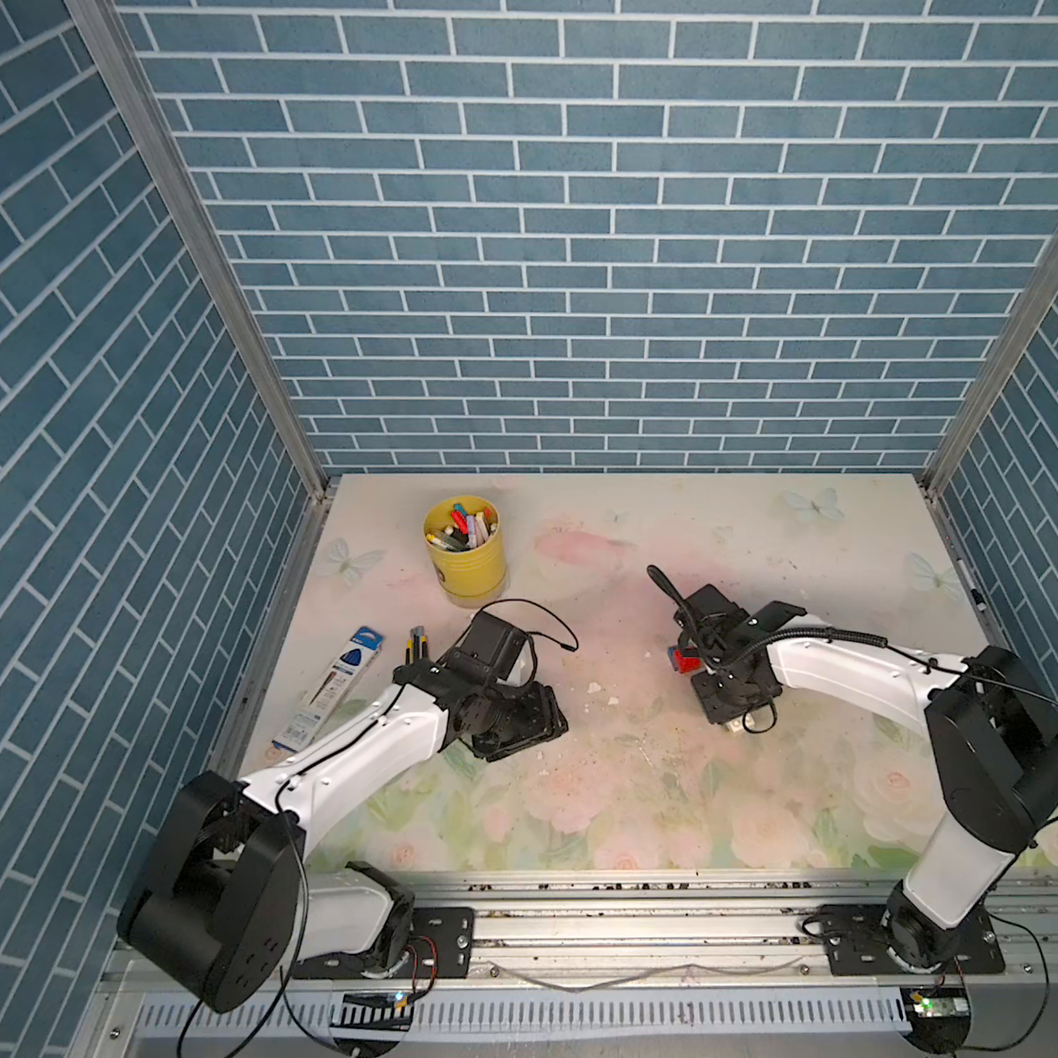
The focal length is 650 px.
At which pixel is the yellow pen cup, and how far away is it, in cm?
(465, 536), 100.9 cm
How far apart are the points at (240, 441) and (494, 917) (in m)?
0.784
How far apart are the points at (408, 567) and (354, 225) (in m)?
0.523
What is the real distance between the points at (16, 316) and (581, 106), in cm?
64.3
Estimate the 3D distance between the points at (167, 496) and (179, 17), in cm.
54.6
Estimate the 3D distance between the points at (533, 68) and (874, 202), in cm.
47.4
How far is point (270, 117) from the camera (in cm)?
79.8
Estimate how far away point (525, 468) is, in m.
1.250
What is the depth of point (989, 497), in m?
1.118
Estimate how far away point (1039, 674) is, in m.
0.989
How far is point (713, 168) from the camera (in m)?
0.837
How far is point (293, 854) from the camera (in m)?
0.420
